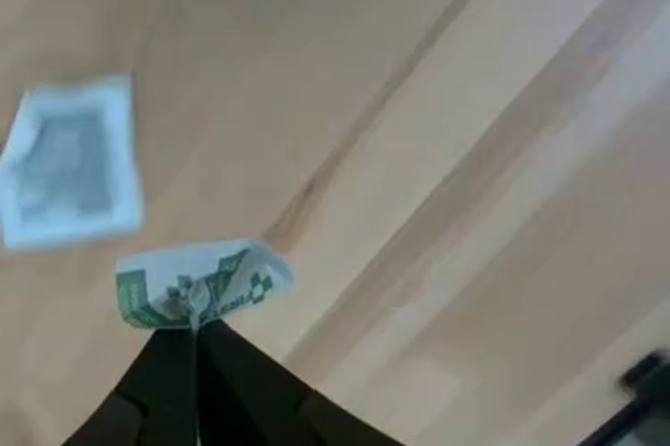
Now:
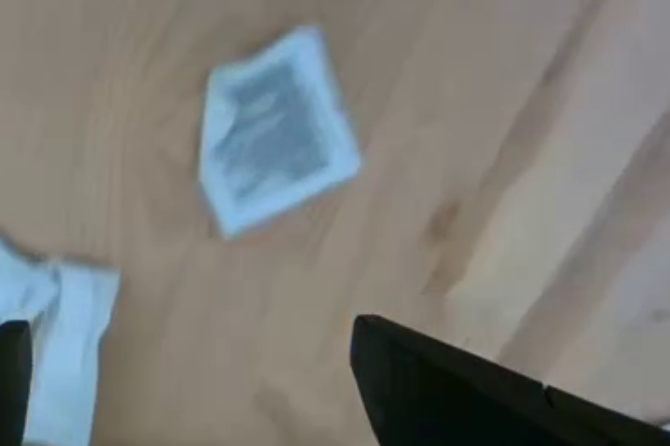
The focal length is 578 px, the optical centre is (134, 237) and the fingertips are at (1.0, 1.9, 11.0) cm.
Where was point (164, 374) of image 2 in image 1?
out of view
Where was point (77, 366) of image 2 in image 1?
out of view
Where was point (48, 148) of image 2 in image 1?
out of view
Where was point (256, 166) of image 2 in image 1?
[47, 191]
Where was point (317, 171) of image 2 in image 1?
[102, 213]
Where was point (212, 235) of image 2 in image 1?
out of view
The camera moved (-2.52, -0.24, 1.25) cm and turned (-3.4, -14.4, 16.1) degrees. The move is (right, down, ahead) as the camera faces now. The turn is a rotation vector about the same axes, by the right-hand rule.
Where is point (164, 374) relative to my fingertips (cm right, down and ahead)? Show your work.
Same point in image 1: out of view, so can't triangulate
Depth ≈ 23.7 cm
Right of the camera = (x - centre x) · depth / focal length = (164 - 134) · 23.7 / 578 = 1.2 cm
Down from the camera = (y - centre y) · depth / focal length = (374 - 237) · 23.7 / 578 = 5.6 cm
Offset = (right, down, depth) - fingertips = (1.2, 5.6, 23.7) - (1.0, 1.9, 11.0) = (0.2, 3.7, 12.7) cm
Between the fingers? no
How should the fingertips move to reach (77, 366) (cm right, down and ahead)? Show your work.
Same point in image 1: out of view, so can't triangulate
Depth ≈ 22.4 cm
Right of the camera = (x - centre x) · depth / focal length = (77 - 134) · 22.4 / 578 = -2.2 cm
Down from the camera = (y - centre y) · depth / focal length = (366 - 237) · 22.4 / 578 = 5.0 cm
Offset = (right, down, depth) - fingertips = (-2.2, 5.0, 22.4) - (1.0, 1.9, 11.0) = (-3.2, 3.1, 11.4) cm
Between the fingers? no
